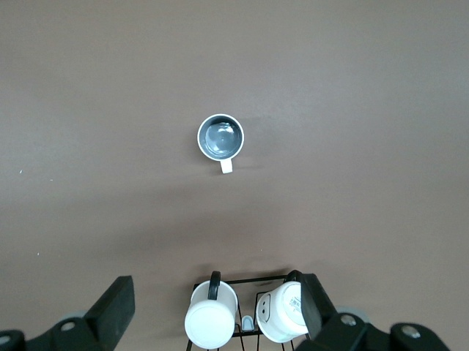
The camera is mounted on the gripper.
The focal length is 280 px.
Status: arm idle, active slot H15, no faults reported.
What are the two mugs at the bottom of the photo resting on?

A black wire rack

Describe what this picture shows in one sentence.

A robot gripper's black fingers are seen above a plain grey-beige surface, with one white mug standing alone and two more white mugs on a black wire rack.

how far do the fingers have to go forward to get to the cup at [221, 137]

41.5 centimeters

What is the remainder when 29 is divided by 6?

5

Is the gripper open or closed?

The gripper is open.

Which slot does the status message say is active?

H15

